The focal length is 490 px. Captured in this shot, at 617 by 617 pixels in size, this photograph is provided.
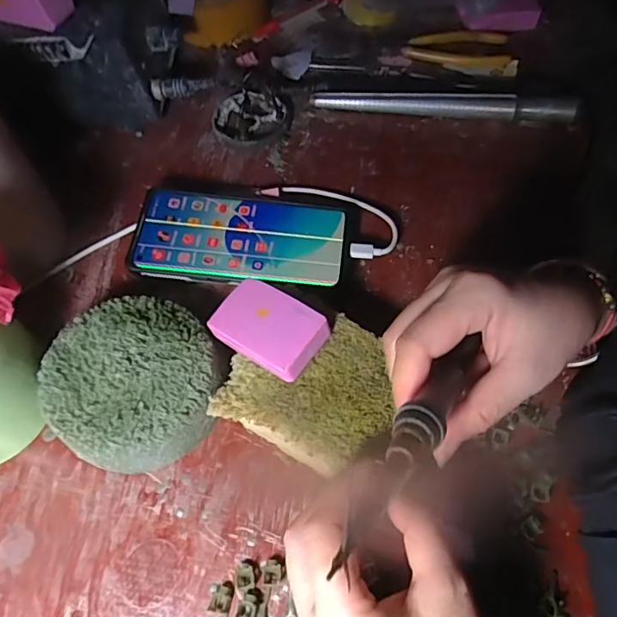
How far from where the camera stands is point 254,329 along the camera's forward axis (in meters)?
0.30

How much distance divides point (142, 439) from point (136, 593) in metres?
0.09

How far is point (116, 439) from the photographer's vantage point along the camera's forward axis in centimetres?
29.0

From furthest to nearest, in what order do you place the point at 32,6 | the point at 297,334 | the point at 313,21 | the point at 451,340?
the point at 313,21
the point at 32,6
the point at 297,334
the point at 451,340

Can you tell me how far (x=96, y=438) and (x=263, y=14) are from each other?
0.45 m

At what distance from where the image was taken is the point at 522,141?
0.44m

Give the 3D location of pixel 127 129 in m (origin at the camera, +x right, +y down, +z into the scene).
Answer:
(-0.160, -0.161, 0.450)

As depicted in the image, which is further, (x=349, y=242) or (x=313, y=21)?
(x=313, y=21)

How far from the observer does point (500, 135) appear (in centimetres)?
44.1

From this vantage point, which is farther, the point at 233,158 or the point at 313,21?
the point at 313,21

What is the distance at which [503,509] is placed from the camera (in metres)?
0.29

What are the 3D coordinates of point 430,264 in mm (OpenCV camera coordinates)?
(98, -35, 381)

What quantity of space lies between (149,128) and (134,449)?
0.29 meters

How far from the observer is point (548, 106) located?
434mm

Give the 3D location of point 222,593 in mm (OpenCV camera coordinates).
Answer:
(-48, 161, 285)

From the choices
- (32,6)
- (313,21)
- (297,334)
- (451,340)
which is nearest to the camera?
(451,340)

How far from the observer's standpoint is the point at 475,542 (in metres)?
0.28

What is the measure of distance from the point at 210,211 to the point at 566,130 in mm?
336

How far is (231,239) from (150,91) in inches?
6.28

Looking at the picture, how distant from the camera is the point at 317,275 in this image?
0.36m

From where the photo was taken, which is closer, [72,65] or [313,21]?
[72,65]

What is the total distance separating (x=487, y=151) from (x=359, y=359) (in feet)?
0.85

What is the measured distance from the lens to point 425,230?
1.308 feet
